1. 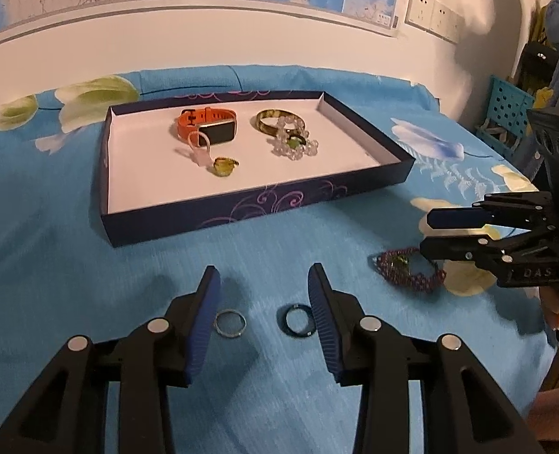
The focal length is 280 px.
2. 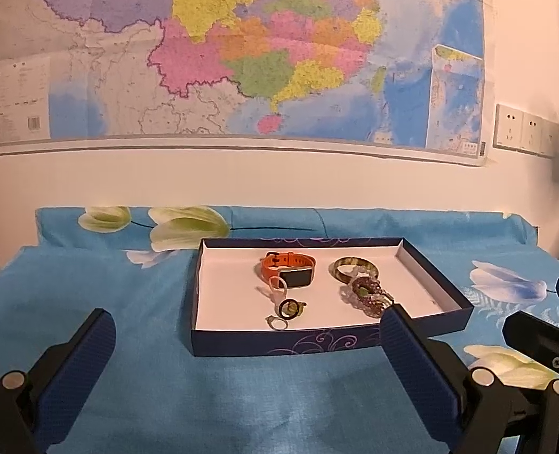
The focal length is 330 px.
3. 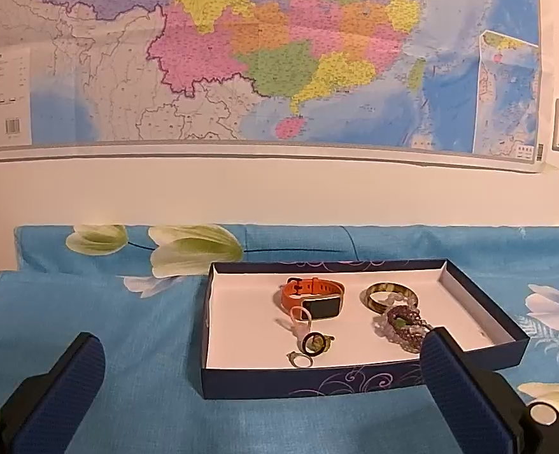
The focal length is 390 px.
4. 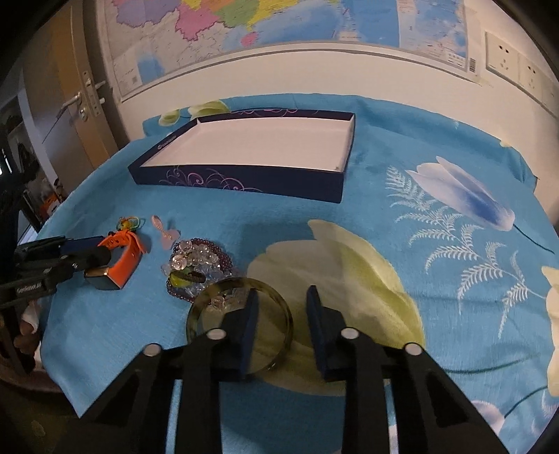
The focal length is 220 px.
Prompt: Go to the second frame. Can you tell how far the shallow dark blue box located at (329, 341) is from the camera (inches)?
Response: roughly 11.2 inches

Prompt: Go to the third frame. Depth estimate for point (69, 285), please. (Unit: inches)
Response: roughly 16.3 inches

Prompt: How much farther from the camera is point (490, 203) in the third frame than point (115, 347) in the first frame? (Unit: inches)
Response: 19.1 inches

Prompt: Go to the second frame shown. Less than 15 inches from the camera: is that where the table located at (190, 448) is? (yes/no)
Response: yes

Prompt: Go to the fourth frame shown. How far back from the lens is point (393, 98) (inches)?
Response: roughly 11.1 inches

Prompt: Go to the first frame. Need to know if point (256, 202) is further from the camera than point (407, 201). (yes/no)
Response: no

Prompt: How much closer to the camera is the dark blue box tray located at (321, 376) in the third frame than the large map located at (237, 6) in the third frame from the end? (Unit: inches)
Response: 4.6 inches

